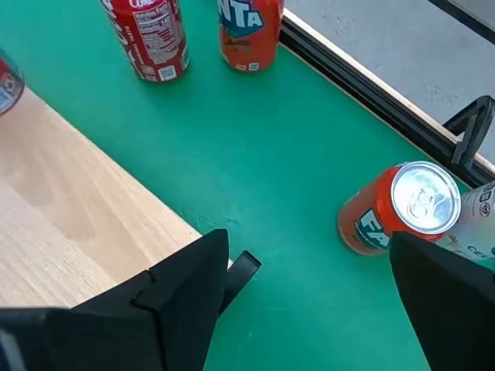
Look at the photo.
Counting sideways only, which of the orange soda can at (250,17) or the red can at (146,20) sits farther from the right side of the frame? The red can
If someone wants the gripper to touch the red can at (146,20), which way, left or right, should they move it in the camera's view? Left
